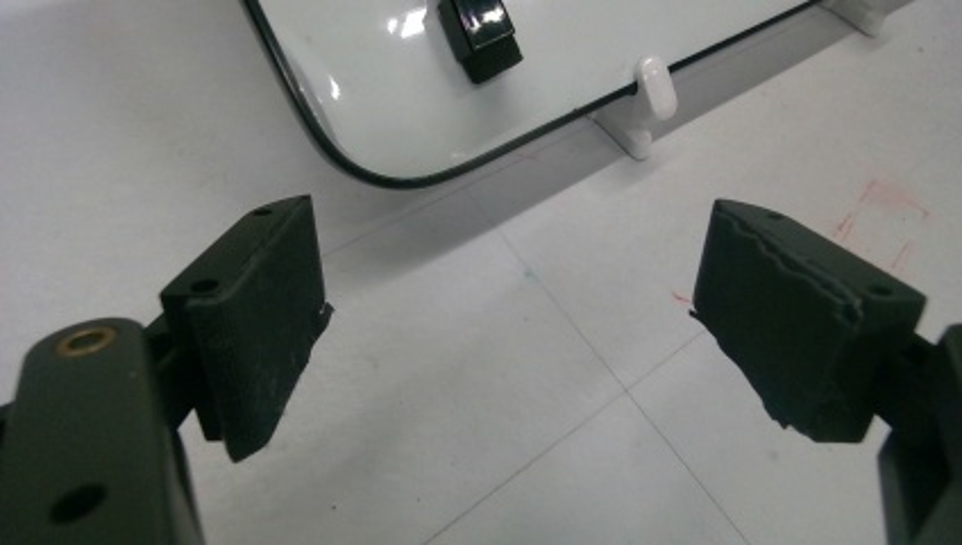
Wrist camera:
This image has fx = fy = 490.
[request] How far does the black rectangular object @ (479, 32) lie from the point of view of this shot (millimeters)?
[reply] 140
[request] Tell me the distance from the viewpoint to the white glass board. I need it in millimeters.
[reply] 138
